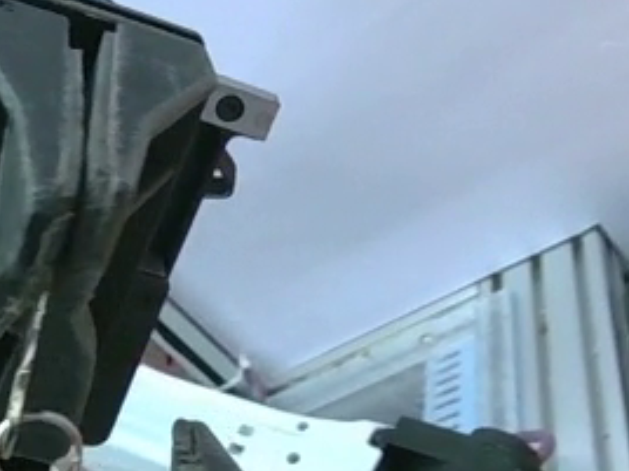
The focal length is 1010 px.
how far is it pixel [393, 254] to pixel [256, 425]
Give it in inches. Leave out the unit.
=> 11.9
If I drew a straight line from pixel [186, 301] to pixel [294, 172], how long would it be? Give it in inches. Leave out the unit.
=> 6.1
Pixel [186, 301] nearer to the lens than pixel [198, 87]?
=> no
Give me the range from the camera to pixel [41, 148]. Give it in inches. Leave out the unit.
=> 5.3
Estimate depth: pixel [393, 254]. Give it in inches. Leave out the unit.
=> 29.6
ok so pixel [69, 230] and pixel [256, 425], which one is further away from the camera in this shot
=> pixel [256, 425]
